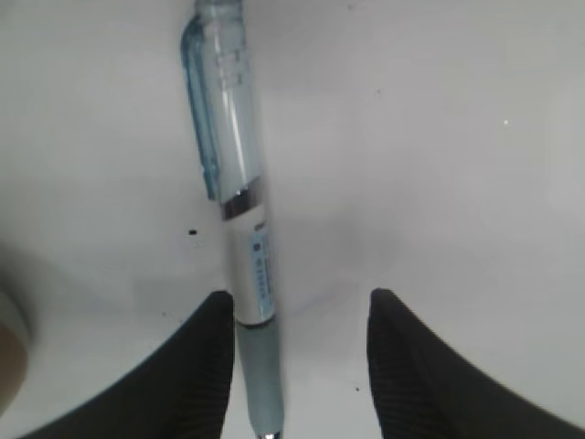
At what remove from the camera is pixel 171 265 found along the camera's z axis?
13.0 cm

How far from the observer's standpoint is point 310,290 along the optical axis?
0.13 meters

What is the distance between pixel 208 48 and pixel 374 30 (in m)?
0.04

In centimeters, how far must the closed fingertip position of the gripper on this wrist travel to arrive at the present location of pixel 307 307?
1.5

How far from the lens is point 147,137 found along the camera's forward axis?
0.387 feet

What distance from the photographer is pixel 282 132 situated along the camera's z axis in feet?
0.39

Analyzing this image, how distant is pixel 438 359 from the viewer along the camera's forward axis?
3.29 inches

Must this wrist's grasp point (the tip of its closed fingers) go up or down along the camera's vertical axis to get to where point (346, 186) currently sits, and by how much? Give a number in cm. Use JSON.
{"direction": "up", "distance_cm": 3.7}

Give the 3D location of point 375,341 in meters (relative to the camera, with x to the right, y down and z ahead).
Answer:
(0.020, 0.033, 0.109)

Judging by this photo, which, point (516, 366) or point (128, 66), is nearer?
point (128, 66)

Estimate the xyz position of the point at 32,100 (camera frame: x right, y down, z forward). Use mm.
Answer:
(-66, -26, 115)

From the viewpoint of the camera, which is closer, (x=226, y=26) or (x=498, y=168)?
(x=226, y=26)

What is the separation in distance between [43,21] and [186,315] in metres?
0.09

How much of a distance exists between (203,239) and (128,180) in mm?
26

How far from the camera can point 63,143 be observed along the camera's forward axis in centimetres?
11.8

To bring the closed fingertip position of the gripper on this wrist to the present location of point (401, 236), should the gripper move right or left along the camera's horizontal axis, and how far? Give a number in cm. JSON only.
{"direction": "right", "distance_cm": 2.9}

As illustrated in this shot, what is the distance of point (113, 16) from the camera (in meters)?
0.11

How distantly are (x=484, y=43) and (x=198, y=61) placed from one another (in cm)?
7.0

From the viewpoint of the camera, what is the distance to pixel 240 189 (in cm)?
11.3

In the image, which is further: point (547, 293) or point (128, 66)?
point (547, 293)

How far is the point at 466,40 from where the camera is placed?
11.1 cm

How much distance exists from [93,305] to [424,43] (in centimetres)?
11.7

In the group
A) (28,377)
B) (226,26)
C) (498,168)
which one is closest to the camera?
(226,26)

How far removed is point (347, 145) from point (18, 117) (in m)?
0.09

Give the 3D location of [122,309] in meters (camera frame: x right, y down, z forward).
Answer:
(-0.051, 0.031, 0.135)

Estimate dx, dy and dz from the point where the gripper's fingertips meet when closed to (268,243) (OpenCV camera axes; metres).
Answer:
(-0.009, -0.021, 0.008)

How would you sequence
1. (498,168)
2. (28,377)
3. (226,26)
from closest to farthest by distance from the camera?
(226,26)
(498,168)
(28,377)
